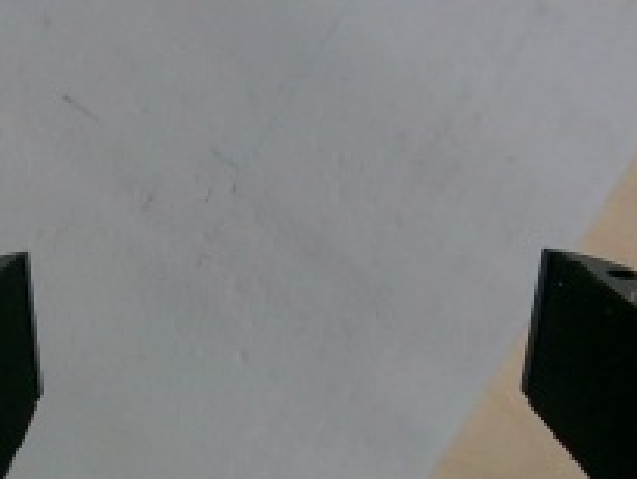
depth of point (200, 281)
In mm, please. Looks like 235 millimeters.
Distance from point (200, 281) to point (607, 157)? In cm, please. approx 16.0 centimeters
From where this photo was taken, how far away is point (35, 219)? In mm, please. Roughly 220 millimeters from the viewpoint.
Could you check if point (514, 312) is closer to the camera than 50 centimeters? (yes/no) Yes
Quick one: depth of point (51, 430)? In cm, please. Approximately 22.3 centimeters.
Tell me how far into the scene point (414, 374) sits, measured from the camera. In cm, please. Point (414, 374) sits about 25.7 centimeters away.
